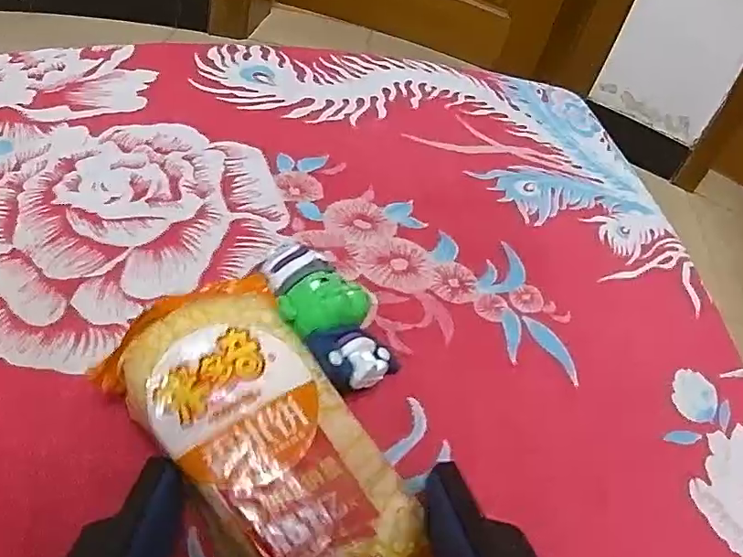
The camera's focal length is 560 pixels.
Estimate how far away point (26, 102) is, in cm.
20.2
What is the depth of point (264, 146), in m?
0.202
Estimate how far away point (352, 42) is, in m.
1.392
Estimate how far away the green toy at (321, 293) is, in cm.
14.5
